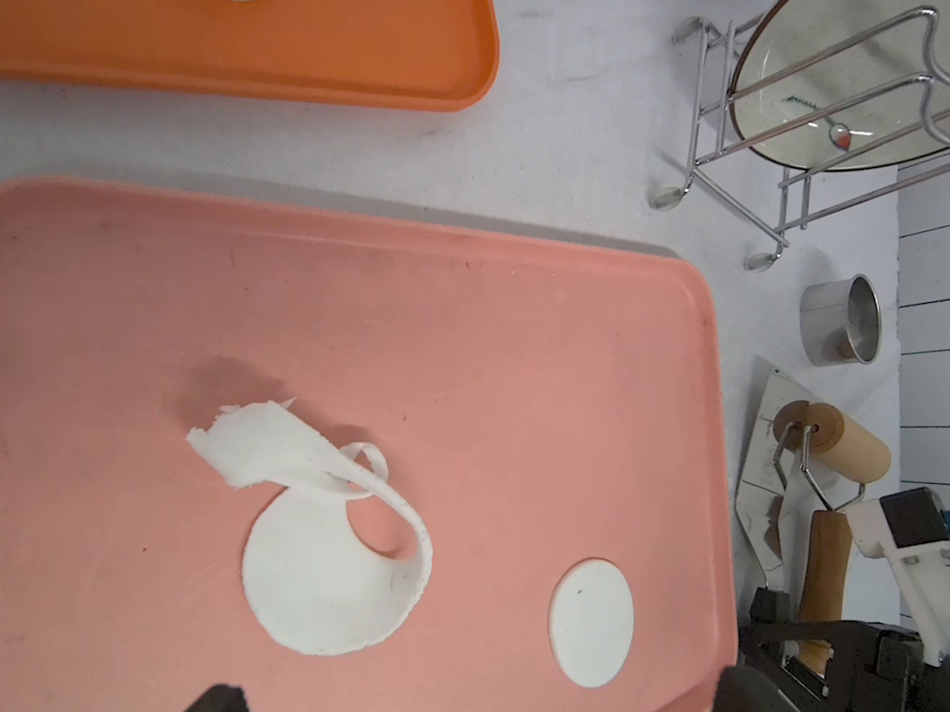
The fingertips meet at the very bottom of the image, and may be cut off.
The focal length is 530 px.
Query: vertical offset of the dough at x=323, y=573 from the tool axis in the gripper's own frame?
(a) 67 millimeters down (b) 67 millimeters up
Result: (a) 67 millimeters down
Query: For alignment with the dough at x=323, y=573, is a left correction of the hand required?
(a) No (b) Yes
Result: (b) Yes
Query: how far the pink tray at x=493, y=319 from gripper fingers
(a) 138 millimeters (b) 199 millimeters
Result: (b) 199 millimeters
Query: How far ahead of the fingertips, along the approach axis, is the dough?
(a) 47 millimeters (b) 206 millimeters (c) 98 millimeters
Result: (c) 98 millimeters
